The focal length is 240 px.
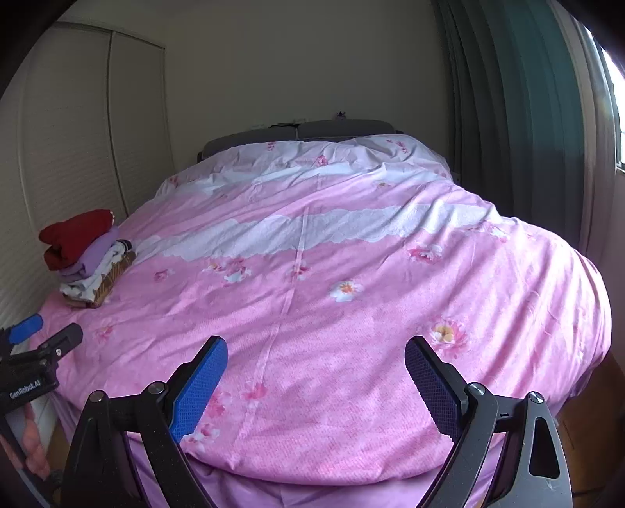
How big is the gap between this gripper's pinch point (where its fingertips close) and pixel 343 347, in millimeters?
195

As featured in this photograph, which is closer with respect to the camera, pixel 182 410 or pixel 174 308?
pixel 182 410

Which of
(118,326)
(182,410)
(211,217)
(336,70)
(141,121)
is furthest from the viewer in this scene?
(336,70)

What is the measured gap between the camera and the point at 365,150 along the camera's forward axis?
0.90 metres

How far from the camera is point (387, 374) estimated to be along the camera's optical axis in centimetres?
26.3

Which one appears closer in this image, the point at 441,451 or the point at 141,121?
the point at 441,451

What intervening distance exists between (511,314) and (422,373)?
0.35m

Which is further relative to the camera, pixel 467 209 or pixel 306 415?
pixel 467 209

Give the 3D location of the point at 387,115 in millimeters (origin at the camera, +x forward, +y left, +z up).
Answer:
(1984, -706, 1498)

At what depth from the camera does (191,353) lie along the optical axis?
0.30 m

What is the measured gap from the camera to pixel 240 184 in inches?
32.32

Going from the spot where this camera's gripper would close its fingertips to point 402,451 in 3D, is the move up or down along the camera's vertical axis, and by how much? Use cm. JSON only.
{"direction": "down", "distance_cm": 15.4}

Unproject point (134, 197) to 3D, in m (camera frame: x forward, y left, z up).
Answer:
(1.550, 1.546, 0.588)

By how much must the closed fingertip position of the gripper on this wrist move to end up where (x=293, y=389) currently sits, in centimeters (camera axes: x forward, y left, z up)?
(12.7, 2.8, -10.8)

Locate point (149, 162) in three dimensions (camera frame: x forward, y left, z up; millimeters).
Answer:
(1685, 1560, 964)

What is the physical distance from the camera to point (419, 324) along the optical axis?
33.4 cm

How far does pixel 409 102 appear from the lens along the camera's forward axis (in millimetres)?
1890

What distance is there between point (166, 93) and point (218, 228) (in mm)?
2435

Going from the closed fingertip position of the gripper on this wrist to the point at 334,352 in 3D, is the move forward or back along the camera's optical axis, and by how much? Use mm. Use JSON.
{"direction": "forward", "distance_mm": 172}

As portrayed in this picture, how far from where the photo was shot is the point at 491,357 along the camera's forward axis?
25.2 cm

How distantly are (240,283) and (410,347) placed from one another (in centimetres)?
41.4

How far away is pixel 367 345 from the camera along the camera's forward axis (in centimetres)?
31.0

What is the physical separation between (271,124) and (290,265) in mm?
2091

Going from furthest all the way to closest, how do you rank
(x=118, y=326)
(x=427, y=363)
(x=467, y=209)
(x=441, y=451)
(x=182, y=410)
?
(x=467, y=209)
(x=118, y=326)
(x=441, y=451)
(x=427, y=363)
(x=182, y=410)

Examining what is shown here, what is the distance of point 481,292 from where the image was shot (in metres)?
0.35

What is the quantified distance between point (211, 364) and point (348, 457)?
0.620 feet

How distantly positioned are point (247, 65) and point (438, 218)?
2.38 metres
